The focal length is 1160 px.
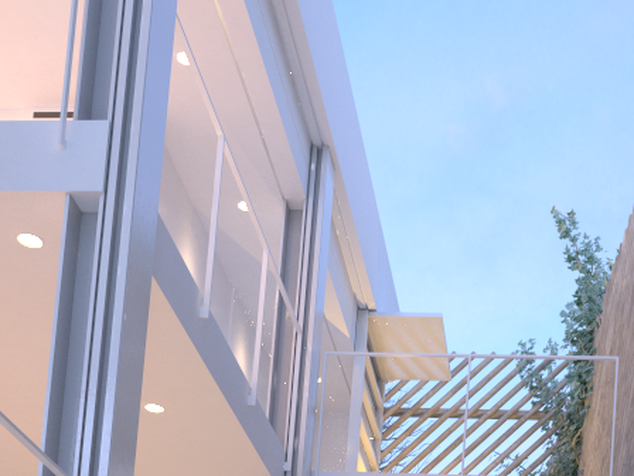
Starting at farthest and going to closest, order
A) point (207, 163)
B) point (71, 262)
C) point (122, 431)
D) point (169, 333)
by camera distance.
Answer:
1. point (207, 163)
2. point (169, 333)
3. point (71, 262)
4. point (122, 431)

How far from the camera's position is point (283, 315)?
16.2ft

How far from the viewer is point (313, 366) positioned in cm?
478

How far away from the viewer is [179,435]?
13.4 ft

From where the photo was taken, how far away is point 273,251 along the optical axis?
17.8 ft

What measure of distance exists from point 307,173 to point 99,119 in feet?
6.76

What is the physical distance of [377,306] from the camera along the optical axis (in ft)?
20.5

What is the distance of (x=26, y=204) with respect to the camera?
301cm

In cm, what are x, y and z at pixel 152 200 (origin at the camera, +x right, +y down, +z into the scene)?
(-38, -7, 304)

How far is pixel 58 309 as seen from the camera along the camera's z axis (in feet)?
9.25

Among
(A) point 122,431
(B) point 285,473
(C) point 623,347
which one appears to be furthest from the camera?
(C) point 623,347

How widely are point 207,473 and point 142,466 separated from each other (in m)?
0.23

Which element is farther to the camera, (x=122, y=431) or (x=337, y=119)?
(x=337, y=119)

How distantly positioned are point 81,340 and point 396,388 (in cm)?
422

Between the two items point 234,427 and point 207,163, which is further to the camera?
point 207,163

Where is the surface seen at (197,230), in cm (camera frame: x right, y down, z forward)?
(-48, -2, 524)

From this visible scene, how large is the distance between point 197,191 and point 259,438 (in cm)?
124

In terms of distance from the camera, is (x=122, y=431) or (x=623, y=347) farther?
(x=623, y=347)

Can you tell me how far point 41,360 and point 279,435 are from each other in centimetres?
124

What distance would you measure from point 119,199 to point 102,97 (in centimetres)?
29

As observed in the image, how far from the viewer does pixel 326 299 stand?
572 centimetres

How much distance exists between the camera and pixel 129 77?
10.1ft

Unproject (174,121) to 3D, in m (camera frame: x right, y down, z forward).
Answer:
(-0.49, -0.36, 4.79)
